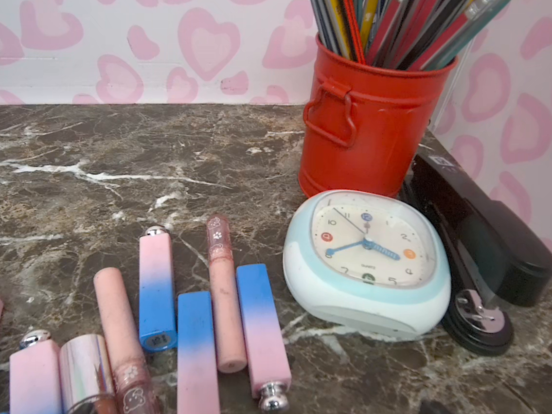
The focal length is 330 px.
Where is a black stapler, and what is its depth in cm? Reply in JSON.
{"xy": [487, 243], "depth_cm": 19.0}
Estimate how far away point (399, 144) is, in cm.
23.3
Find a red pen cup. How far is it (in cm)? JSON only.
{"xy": [365, 133], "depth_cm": 22.5}
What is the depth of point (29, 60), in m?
0.390
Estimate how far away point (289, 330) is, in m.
0.204
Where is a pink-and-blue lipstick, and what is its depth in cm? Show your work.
Pixel: (196, 364)
Edges: (177, 380), (217, 378)
Apparent size = √((217 - 177)² + (380 - 378)²) = 40 px
True size ≈ 1.9 cm
Depth = focal length · true size / apparent size = 330 · 1.9 / 40 = 15.7 cm
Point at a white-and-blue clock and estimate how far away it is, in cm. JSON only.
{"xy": [367, 263], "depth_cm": 19.8}
